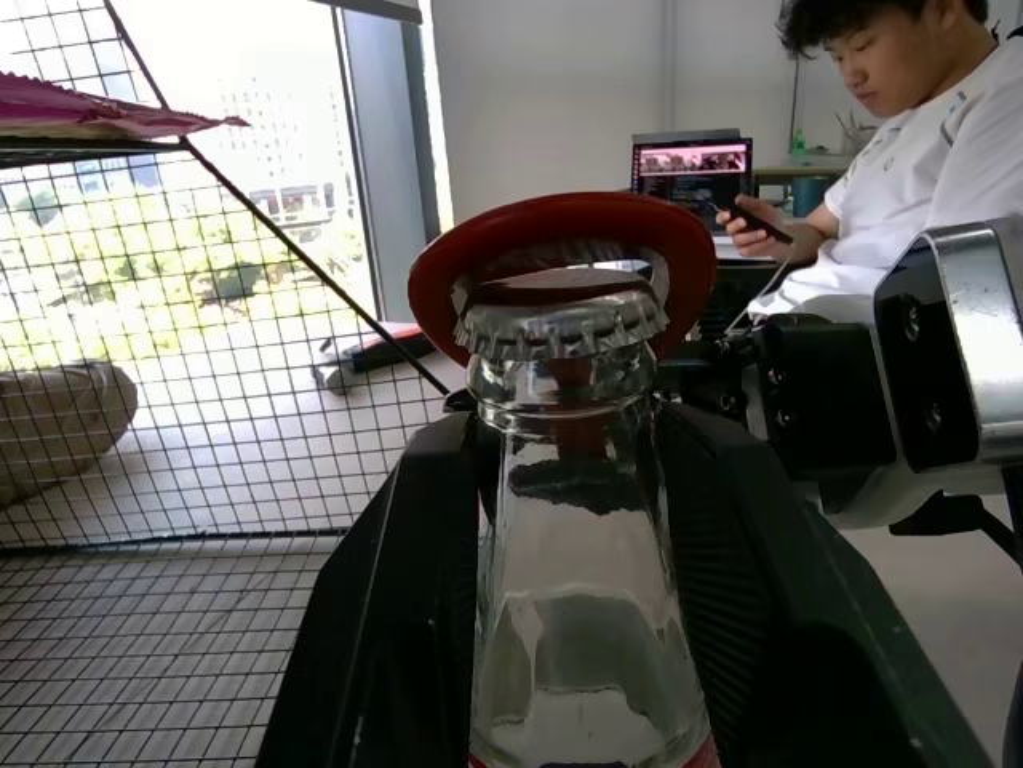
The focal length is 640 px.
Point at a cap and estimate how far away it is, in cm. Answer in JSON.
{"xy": [555, 312], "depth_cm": 8.0}
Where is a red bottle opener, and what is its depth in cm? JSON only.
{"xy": [584, 228], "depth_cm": 7.8}
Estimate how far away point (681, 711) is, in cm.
9.6
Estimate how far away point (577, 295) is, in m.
0.082
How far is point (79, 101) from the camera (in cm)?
17.8
